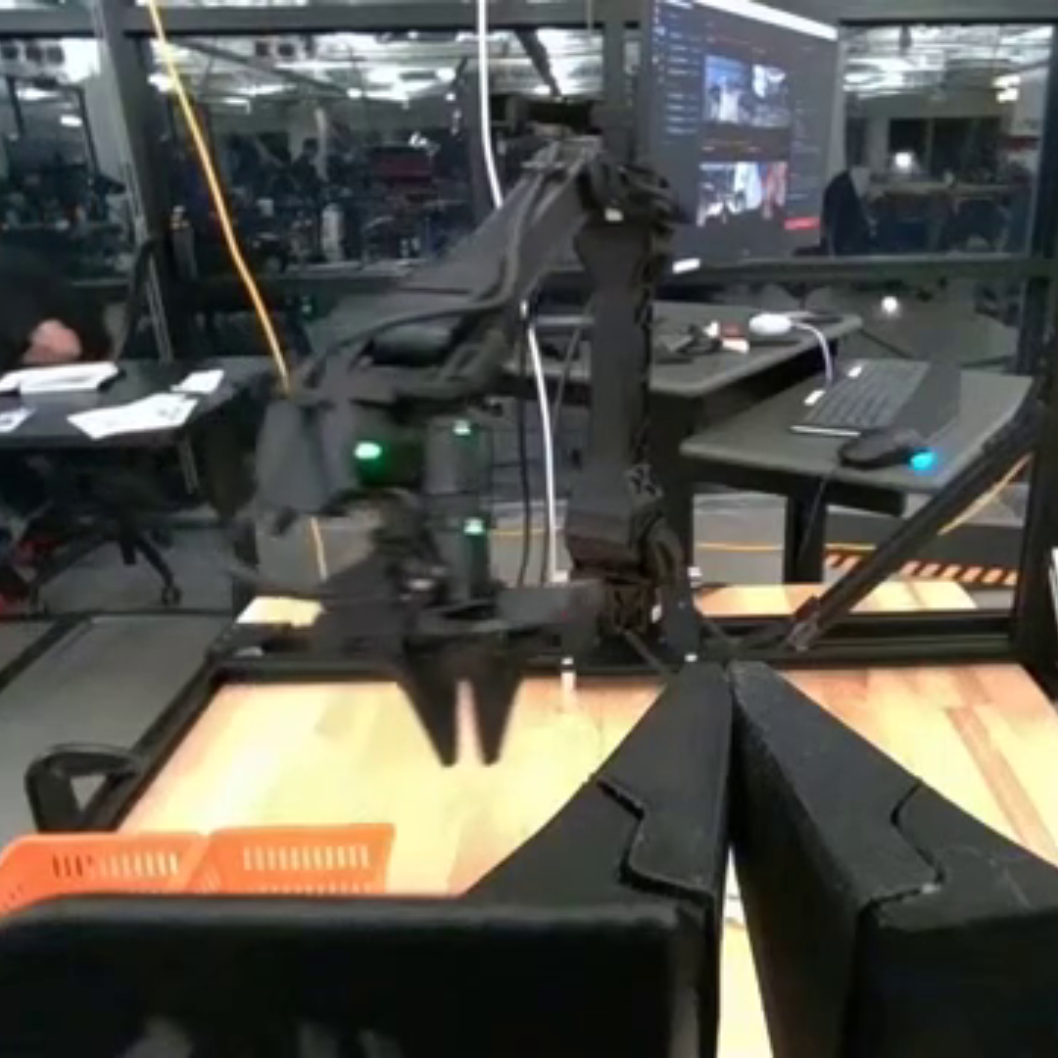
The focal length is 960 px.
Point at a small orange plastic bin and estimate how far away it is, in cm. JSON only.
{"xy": [263, 862], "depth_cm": 56.3}
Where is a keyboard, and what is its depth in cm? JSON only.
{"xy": [883, 395], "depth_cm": 133.8}
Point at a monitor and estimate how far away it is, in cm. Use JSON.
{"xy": [739, 57], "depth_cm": 130.0}
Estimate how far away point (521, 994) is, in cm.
3.5
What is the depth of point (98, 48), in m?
2.95
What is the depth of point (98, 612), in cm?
285.8
